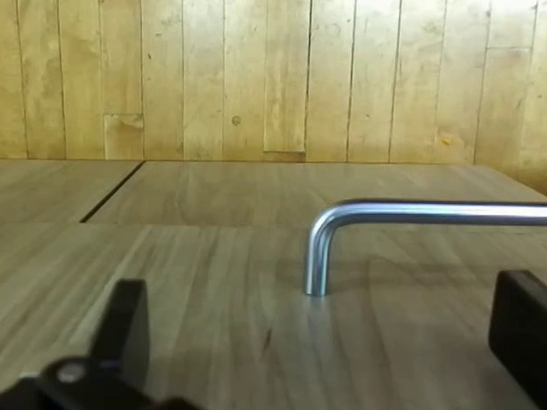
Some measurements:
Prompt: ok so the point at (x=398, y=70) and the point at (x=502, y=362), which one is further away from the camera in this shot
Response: point at (x=398, y=70)

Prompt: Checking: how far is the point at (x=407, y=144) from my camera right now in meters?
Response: 0.936

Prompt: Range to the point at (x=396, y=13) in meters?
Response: 0.894

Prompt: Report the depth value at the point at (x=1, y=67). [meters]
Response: 0.899

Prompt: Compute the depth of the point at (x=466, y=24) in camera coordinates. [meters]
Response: 0.900

